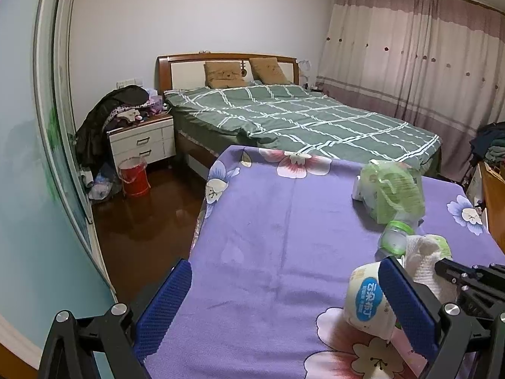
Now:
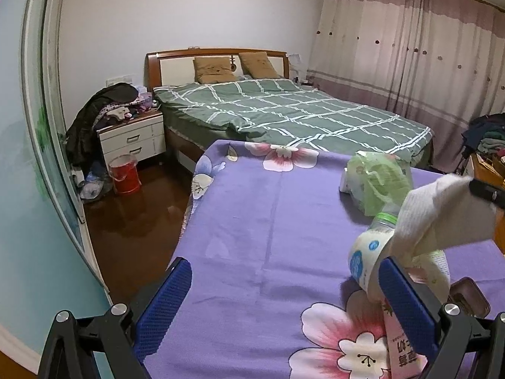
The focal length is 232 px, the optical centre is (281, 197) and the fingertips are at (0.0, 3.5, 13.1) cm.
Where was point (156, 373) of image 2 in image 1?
[168, 375]
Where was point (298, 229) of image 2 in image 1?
[312, 235]
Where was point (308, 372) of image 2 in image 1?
[322, 374]
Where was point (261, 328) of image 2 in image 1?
[275, 332]
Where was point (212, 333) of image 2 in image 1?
[227, 337]
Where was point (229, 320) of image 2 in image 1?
[243, 324]
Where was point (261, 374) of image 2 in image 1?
[275, 376]
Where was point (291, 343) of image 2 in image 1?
[305, 347]
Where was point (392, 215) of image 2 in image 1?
[404, 223]
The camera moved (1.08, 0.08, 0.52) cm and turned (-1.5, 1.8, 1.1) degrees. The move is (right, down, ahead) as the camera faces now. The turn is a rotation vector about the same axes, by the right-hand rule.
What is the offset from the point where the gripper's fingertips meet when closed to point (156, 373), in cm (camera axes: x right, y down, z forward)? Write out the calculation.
Match in image 1: (168, 375)
Lens distortion: too large to triangulate
Depth ~ 14.5 cm
Right of the camera ~ -11.9 cm
Down from the camera ~ 16.6 cm
From the fingertips = (right, down, depth) - fingertips = (-11.9, 16.6, 14.5) - (0.0, 3.5, 13.1) = (-11.9, 13.1, 1.4) cm
If I closed now, would that point be between the fingertips? no
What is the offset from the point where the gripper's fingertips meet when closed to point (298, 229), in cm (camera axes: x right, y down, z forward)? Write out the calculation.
Match in image 1: (312, 235)
Lens distortion: small
With the camera's turn undone = (312, 235) rotated by (1.5, -1.8, -1.1) degrees = (305, 228)
Disparity in x = 305 - 298 = 7 px, too small to triangulate
Depth ~ 34.4 cm
Right of the camera = (x - centre x) * depth / focal length = (298 - 281) * 34.4 / 232 = 2.5 cm
Down from the camera = (y - centre y) * depth / focal length = (229 - 197) * 34.4 / 232 = 4.7 cm
From the fingertips = (right, down, depth) - fingertips = (2.5, 4.7, 34.4) - (0.0, 3.5, 13.1) = (2.5, 1.2, 21.3) cm
If I closed now, would that point be between the fingertips? no
